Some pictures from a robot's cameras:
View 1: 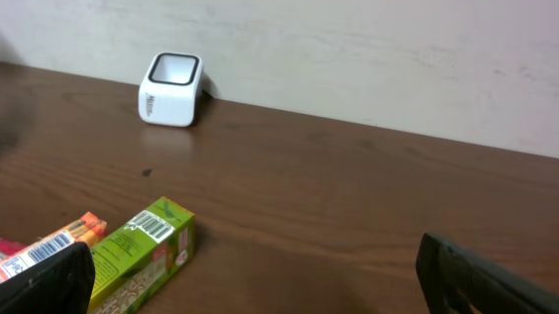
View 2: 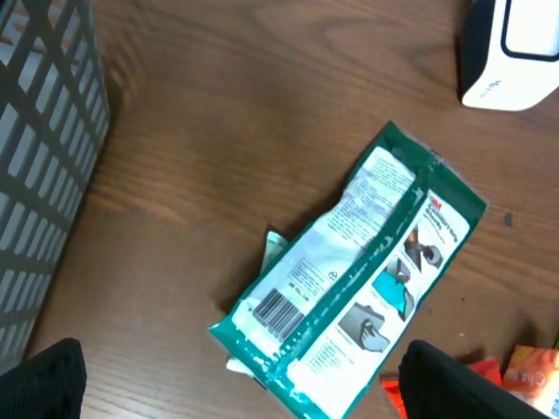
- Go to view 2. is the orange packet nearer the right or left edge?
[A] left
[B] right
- [B]
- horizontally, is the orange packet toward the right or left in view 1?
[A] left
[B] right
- [A]
